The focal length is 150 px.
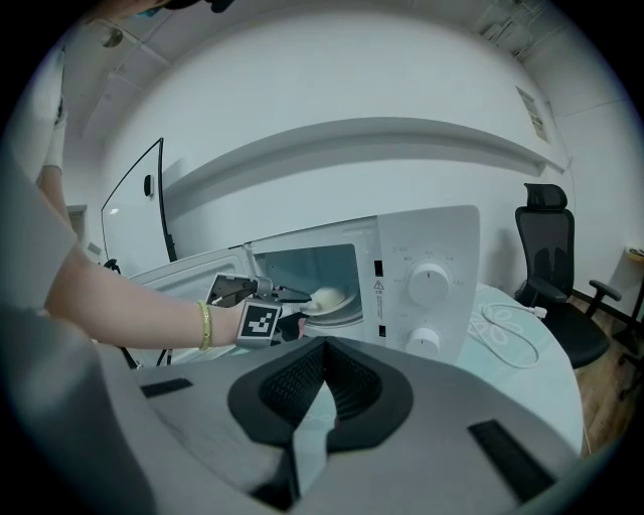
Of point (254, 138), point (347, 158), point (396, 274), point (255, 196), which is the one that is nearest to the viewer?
point (396, 274)

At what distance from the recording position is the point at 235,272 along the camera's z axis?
1.138 feet

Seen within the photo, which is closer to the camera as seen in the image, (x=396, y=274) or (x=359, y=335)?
(x=396, y=274)

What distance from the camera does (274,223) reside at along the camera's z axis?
80.4 centimetres

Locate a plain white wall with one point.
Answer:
(303, 102)

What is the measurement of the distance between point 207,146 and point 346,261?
947 millimetres

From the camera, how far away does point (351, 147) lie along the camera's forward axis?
26.88 inches

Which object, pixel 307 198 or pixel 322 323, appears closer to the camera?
pixel 322 323

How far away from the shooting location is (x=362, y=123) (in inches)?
22.01

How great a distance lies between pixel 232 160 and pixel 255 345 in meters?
0.924

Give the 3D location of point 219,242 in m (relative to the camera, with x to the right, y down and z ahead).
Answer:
(-0.654, -0.107, 0.855)

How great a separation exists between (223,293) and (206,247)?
881 millimetres

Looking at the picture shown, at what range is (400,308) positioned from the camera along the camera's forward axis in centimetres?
15.6

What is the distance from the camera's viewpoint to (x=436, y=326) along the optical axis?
133mm

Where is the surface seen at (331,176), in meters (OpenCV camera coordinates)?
(0.045, -0.430, 0.726)

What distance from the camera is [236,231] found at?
32.72 inches

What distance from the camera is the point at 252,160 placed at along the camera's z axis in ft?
2.416

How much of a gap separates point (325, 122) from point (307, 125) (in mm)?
82
